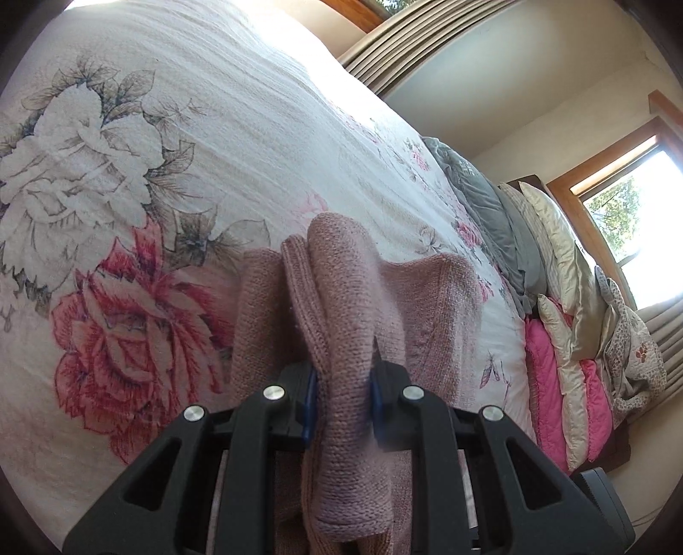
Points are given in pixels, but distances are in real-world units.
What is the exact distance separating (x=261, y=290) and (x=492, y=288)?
1.968ft

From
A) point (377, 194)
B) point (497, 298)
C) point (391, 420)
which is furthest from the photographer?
point (497, 298)

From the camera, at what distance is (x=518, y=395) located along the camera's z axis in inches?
21.24

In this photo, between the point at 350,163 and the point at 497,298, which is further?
the point at 497,298

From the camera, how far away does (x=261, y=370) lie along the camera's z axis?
12.8 cm

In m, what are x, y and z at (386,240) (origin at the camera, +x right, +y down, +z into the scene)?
(0.062, -0.057, 0.370)

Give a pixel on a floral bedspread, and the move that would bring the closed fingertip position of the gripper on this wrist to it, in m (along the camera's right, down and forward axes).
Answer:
(213,127), offset (-0.108, -0.162, 0.042)

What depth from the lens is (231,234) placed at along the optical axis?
0.531ft

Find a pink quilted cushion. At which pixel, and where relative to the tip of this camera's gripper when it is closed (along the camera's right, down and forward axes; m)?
(550,376), offset (0.735, 0.304, 0.533)

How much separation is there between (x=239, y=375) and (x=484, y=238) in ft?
2.990

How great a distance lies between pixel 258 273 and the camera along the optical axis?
142 millimetres

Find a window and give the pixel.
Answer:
[631,209]

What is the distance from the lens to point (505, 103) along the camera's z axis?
131.5cm

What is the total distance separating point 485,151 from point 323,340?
7.420 feet

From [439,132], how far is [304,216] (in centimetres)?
184.1

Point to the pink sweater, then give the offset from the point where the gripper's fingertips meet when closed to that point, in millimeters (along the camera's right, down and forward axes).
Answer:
(345, 308), offset (1, -23, -15)

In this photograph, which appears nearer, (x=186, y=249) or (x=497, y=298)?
(x=186, y=249)

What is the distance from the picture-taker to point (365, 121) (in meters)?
0.568

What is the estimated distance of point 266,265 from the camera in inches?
5.60

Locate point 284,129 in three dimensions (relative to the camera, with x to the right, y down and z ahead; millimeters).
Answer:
(-64, -165, 247)

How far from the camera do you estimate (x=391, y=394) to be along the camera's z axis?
0.273 ft
